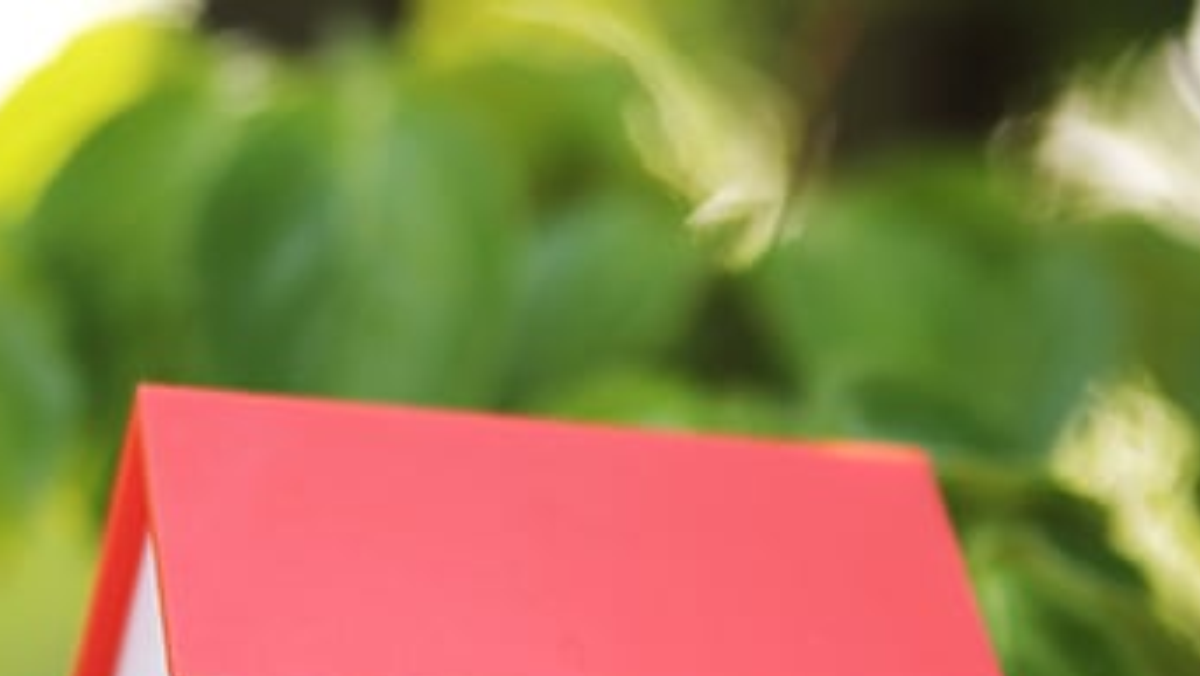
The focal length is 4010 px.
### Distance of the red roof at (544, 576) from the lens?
0.448 m

